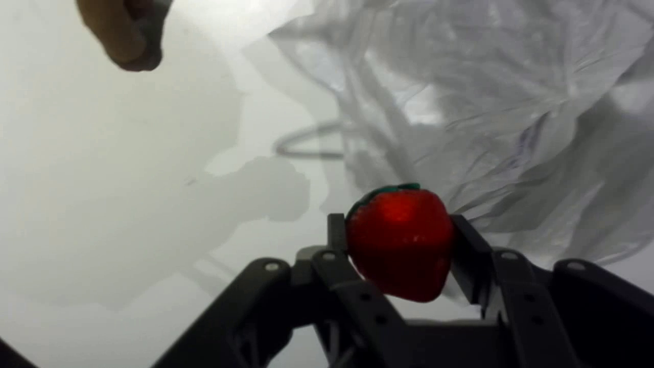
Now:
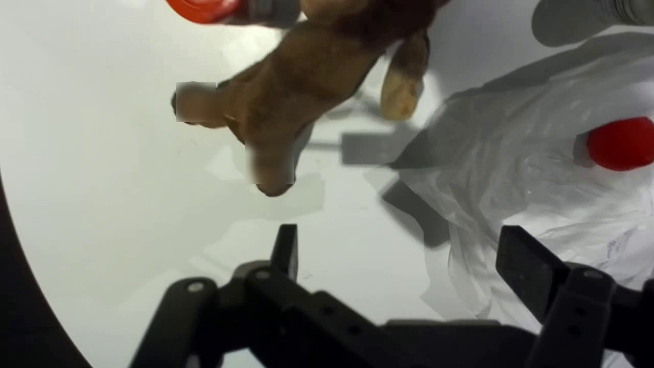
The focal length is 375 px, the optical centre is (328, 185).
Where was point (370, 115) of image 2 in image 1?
out of view
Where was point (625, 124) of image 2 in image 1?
out of view
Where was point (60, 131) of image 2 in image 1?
out of view
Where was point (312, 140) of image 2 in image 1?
[174, 3]
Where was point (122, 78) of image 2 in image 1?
out of view
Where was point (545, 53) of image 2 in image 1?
out of view
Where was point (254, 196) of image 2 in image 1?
[116, 80]
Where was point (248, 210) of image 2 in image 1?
[111, 99]
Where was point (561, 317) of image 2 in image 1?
on the gripper
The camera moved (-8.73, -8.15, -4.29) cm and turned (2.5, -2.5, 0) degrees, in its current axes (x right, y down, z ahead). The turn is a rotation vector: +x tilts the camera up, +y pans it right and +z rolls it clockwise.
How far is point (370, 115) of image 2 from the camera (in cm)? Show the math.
Match in image 1: out of view, so can't triangulate
Estimated depth ~ 31.7 cm
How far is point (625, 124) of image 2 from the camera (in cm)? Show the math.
Match in image 1: out of view, so can't triangulate
Estimated depth ~ 28.1 cm
